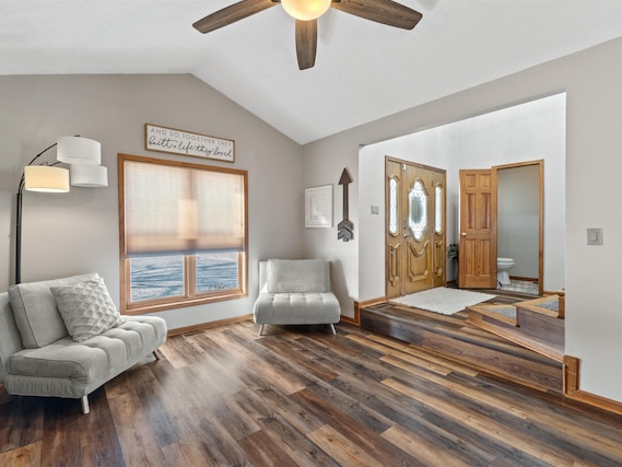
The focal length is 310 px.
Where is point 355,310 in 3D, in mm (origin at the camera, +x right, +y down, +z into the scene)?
(554, 956, 3942)

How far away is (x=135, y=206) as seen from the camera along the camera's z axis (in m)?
3.39

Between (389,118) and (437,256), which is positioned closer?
(389,118)

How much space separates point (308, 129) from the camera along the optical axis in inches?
166

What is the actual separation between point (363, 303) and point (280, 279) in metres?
1.09

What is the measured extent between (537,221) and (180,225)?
19.7 feet

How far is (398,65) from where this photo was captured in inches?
109

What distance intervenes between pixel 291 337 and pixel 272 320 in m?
0.28

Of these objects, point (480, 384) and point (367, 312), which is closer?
point (480, 384)

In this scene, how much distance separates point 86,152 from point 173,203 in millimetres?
1194

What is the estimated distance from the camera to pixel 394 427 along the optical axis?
1.97 metres

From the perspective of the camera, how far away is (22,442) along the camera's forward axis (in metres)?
1.81

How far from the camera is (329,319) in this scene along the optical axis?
3.57 meters

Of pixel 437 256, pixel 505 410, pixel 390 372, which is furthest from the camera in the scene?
pixel 437 256

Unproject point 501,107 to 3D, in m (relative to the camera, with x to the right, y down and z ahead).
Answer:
(1.59, -1.06, 2.68)

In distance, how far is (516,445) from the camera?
5.92 ft

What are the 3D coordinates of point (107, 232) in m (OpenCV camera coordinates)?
(-2.10, -0.01, 3.20)

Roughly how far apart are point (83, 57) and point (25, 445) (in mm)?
2956

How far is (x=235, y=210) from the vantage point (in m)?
4.11

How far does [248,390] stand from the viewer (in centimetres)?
241

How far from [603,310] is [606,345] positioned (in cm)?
23

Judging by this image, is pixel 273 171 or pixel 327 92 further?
pixel 273 171

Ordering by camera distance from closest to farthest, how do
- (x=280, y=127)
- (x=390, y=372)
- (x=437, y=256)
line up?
1. (x=390, y=372)
2. (x=280, y=127)
3. (x=437, y=256)
